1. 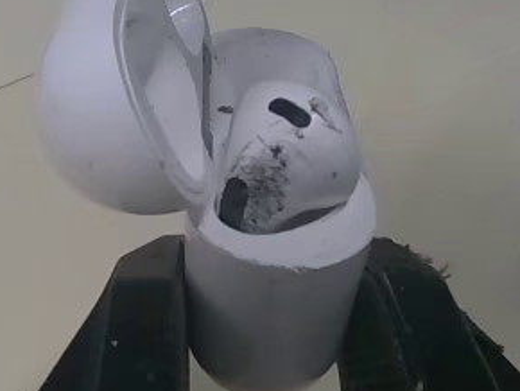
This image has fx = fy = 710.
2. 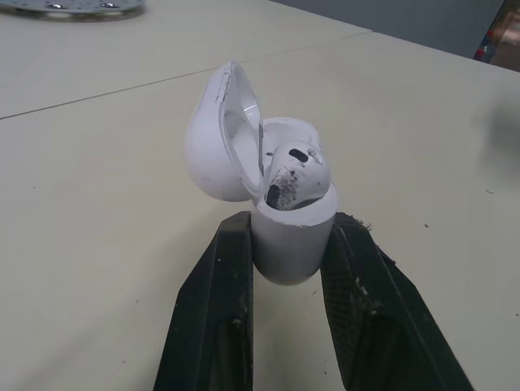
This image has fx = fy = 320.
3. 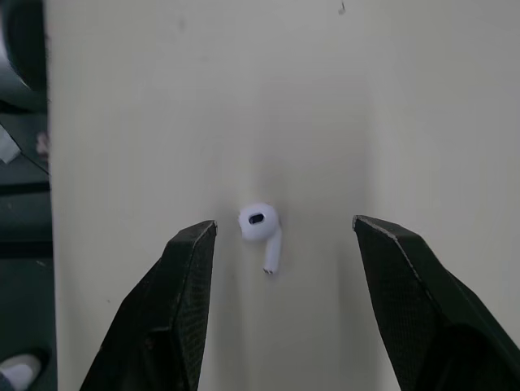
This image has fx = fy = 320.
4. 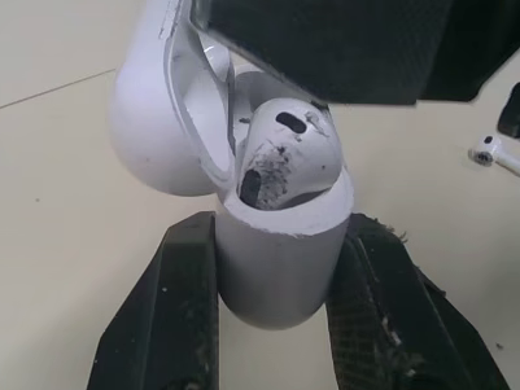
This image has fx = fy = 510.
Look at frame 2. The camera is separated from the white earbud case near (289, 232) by 7.0cm.
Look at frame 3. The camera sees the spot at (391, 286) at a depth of 7.6cm.
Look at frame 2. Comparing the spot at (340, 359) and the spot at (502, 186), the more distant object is the spot at (502, 186).
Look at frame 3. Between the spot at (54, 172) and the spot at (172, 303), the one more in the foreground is the spot at (172, 303).
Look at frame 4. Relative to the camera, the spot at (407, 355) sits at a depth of 6.3cm.
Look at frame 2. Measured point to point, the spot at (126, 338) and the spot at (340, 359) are 7.3cm apart.
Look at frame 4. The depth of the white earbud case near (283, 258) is 7.1cm.
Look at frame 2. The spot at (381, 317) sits 6.0cm from the camera.
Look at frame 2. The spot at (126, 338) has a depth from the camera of 10.6cm.
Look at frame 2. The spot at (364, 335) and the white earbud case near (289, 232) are 2.6cm apart.
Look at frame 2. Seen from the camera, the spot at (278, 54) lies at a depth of 38.8cm.
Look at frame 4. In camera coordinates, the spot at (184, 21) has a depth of 6.9cm.
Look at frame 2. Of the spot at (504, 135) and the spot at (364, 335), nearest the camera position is the spot at (364, 335).
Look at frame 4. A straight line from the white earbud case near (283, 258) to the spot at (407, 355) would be 2.0cm long.
